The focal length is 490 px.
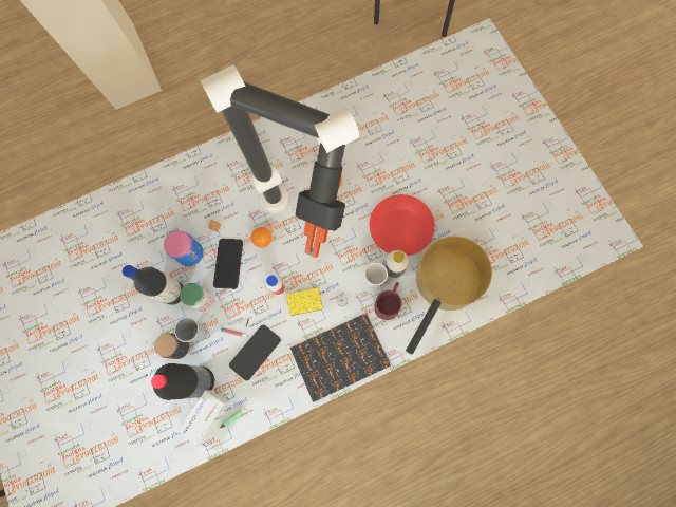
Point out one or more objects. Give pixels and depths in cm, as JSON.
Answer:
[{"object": "cup", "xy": [375, 275], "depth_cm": 147.2}, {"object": "jar", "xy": [183, 248], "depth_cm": 139.5}]

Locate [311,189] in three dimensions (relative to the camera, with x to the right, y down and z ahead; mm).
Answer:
(-57, -136, 1030)

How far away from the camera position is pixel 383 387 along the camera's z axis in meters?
2.21

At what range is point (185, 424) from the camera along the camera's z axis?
1.32 meters

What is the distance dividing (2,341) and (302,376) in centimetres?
91.9

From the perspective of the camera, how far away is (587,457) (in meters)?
2.10

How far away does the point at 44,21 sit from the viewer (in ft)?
6.55

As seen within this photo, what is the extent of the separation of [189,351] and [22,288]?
0.57 m

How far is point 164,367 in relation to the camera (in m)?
1.19

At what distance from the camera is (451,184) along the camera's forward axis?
1542 millimetres

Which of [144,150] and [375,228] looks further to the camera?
[144,150]

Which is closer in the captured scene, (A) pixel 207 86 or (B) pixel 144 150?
(A) pixel 207 86

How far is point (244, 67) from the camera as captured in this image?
2.67 meters

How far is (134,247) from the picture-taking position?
1528 mm

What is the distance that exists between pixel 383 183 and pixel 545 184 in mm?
508

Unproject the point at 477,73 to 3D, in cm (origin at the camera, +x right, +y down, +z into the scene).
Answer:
(47.3, -60.9, 164.1)

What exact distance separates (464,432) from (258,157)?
157.8 cm

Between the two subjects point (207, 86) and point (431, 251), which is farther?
point (431, 251)
